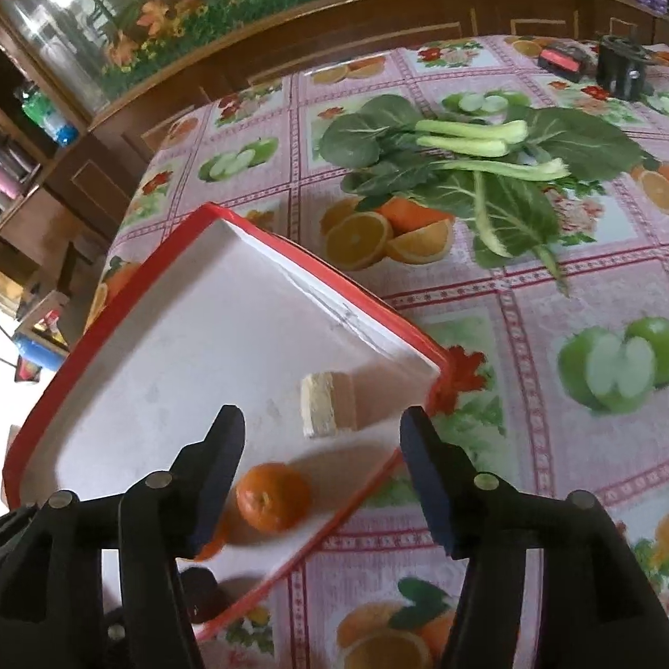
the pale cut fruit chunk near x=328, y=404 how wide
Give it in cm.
2.4 centimetres
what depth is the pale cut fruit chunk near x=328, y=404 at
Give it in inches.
5.7 inches
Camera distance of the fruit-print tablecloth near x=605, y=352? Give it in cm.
13.2 centimetres
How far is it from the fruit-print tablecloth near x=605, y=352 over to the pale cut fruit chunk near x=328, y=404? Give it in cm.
14.3 centimetres
